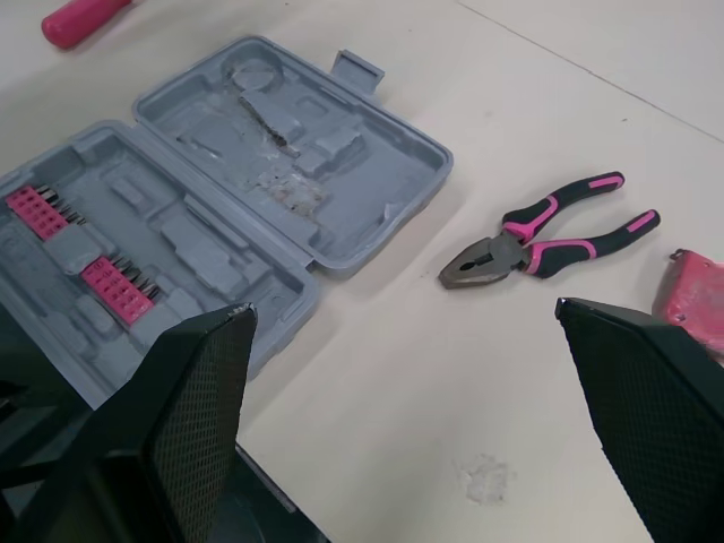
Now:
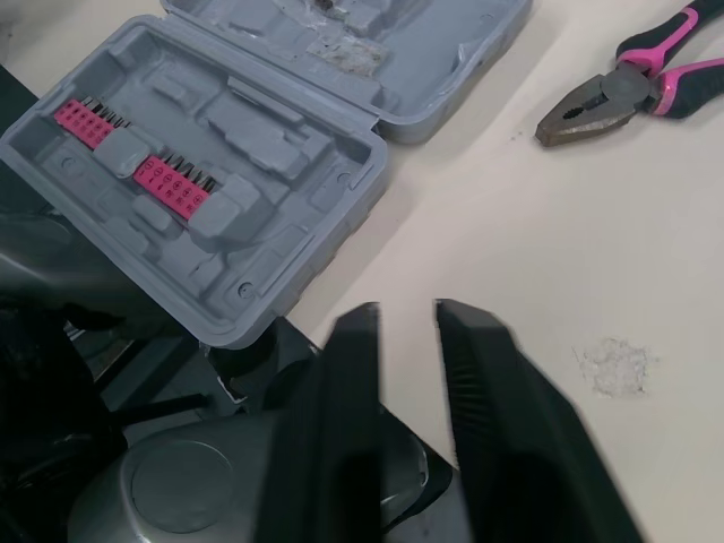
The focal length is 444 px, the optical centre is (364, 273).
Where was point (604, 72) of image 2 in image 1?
[492, 236]
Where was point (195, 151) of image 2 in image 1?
[143, 253]
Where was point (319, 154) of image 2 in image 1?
[258, 278]
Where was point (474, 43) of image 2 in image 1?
[398, 206]
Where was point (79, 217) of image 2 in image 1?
[19, 309]
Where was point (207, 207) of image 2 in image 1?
[150, 316]
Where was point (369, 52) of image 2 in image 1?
[312, 192]
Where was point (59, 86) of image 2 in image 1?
[16, 172]
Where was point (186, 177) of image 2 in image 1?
[132, 282]
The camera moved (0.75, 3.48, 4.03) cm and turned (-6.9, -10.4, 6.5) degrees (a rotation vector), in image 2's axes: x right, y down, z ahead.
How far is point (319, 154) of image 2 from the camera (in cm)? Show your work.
Match in image 1: (258, 278)
Lens distortion: small
Without the rotation = (258, 278) rotated by (6.9, 10.4, -6.5) degrees = (338, 232)
Parallax in y = 232 − 154 = 78 px
Pixels from centre = 232 − 273 = -41 px
Depth = (focal length × move down − pixels from centre × move ahead) ÷ parallax = (444 × 3.48 − (-41) × 4.03) ÷ 78 = (1545.12 − (-165.23)) ÷ 78 = 1710.35 ÷ 78 = 21.9 cm
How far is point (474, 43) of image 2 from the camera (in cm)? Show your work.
Match in image 1: (398, 206)
Lens distortion: small
Without the rotation = (398, 206) rotated by (6.9, 10.4, -6.5) degrees = (472, 139)
Parallax in y = 139 − 43 = 96 px
Pixels from centre = 139 − 273 = -134 px
Depth = (focal length × move down − pixels from centre × move ahead) ÷ parallax = (444 × 3.48 − (-134) × 4.03) ÷ 96 = (1545.12 − (-540.02)) ÷ 96 = 2085.14 ÷ 96 = 21.7 cm
